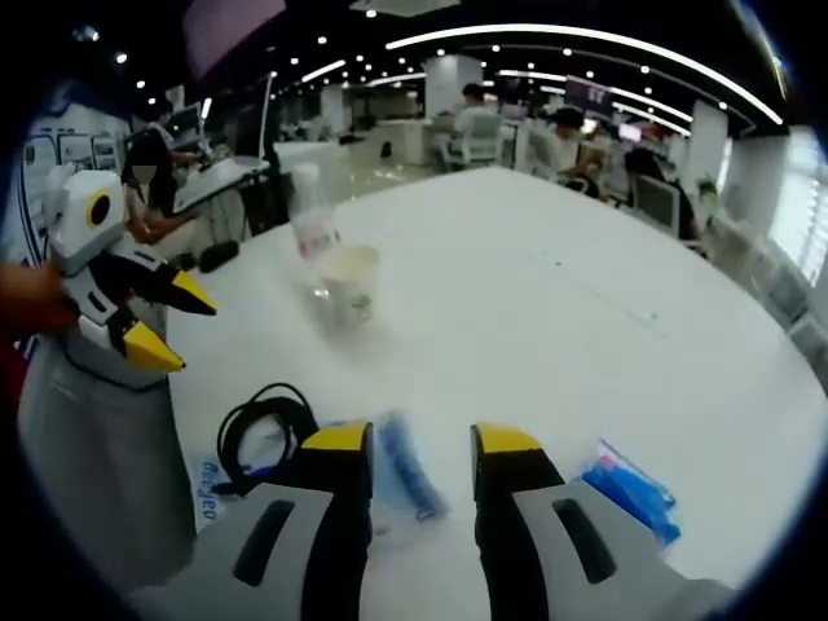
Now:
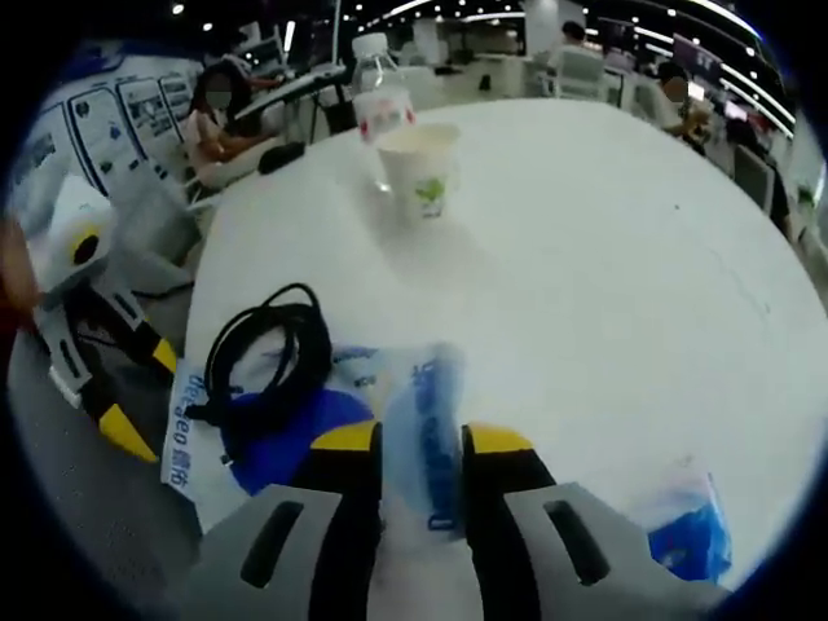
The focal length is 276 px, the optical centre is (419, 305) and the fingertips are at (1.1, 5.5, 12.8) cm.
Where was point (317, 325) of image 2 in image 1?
[305, 411]
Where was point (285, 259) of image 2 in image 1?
[250, 359]
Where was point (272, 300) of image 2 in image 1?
[257, 397]
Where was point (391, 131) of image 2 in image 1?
[325, 252]
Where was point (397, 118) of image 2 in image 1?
[329, 240]
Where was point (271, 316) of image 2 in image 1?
[258, 408]
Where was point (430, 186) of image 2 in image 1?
[362, 300]
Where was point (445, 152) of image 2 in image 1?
[371, 273]
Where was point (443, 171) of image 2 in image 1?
[371, 288]
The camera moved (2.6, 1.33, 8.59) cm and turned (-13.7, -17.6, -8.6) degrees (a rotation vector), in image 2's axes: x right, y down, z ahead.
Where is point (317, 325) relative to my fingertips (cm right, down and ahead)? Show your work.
Match in image 1: (305, 411)
Lens distortion: too large to triangulate
Depth ≈ 17.3 cm
Right of the camera ≈ -6.7 cm
Down from the camera ≈ 1.3 cm
From the fingertips = (right, down, depth) - fingertips = (-6.7, 1.3, 17.3) - (1.1, 5.5, 12.8) = (-7.8, -4.2, 4.5) cm
Is that point where the fingertips would close? no
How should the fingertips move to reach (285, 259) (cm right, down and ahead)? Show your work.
Match in image 1: (250, 359)
Lens distortion: too large to triangulate
Depth ≈ 24.2 cm
Right of the camera ≈ -13.0 cm
Down from the camera ≈ -4.5 cm
From the fingertips = (right, down, depth) - fingertips = (-13.0, -4.5, 24.2) - (1.1, 5.5, 12.8) = (-14.1, -10.0, 11.4) cm
Is that point where the fingertips would close? no
